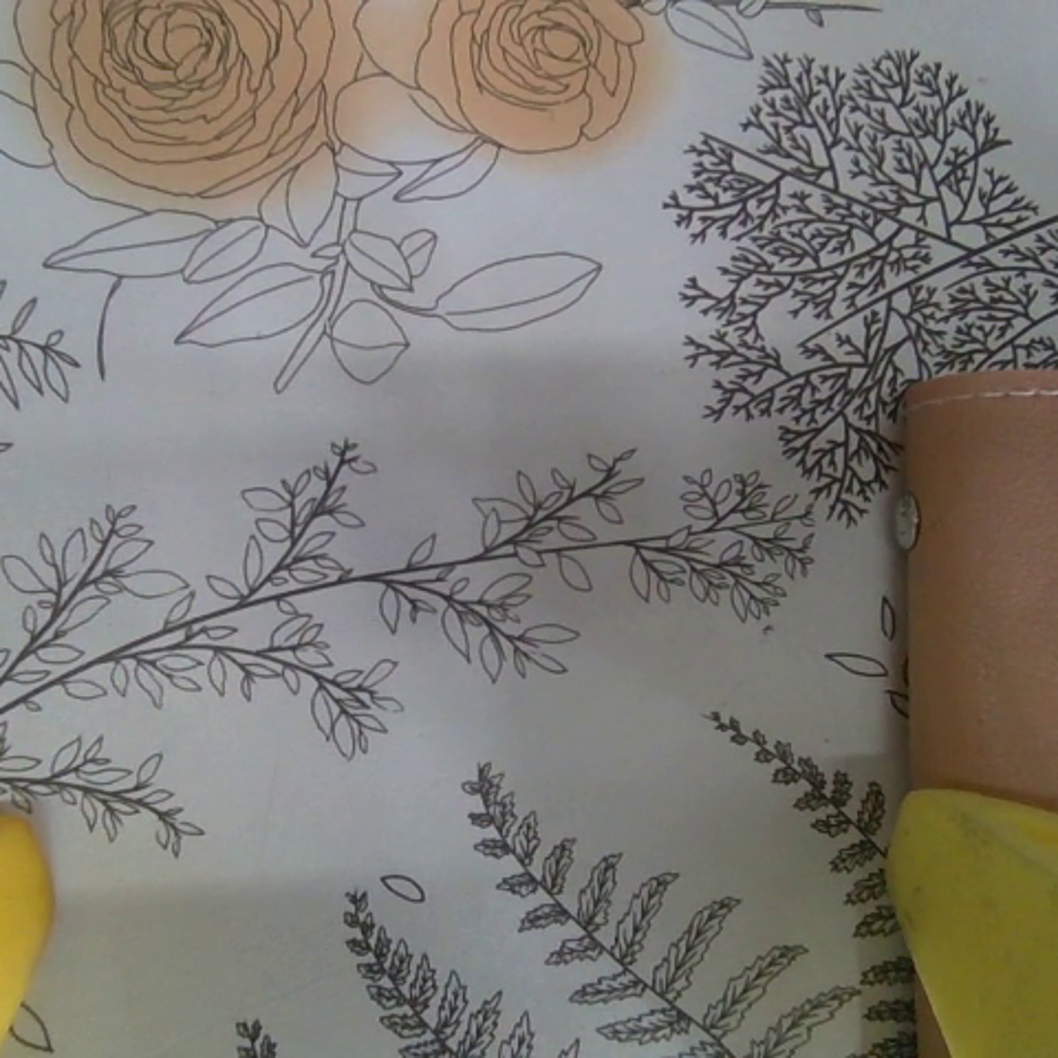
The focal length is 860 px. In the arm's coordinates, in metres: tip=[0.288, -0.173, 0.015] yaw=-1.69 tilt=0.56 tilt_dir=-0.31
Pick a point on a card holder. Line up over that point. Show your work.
Card holder: pixel (1023, 461)
Going straight down, the gripper lands at: (458, 836)
Error right in the image ≈ 0.061 m
Error up in the image ≈ 0.040 m
Image right, in the arm's axes = (cos(yaw), sin(yaw)) = (cos(-1.69), sin(-1.69)) = (-0.119, -0.993)
Image up, in the arm's axes = (-sin(yaw), cos(yaw)) = (0.993, -0.119)
Move = error right × image right + error up × image up = 0.061 × (-0.119, -0.993) + 0.040 × (0.993, -0.119) = (0.032, -0.065) m
New position = tip + move = (0.288, -0.173) + (0.032, -0.065) = (0.320, -0.238) m
Distance to move = √(0.032² + (-0.065)²) = 0.072 m
Lined up to begin with (within 0.02 m)? 0.072 ≥ 0.02, so no
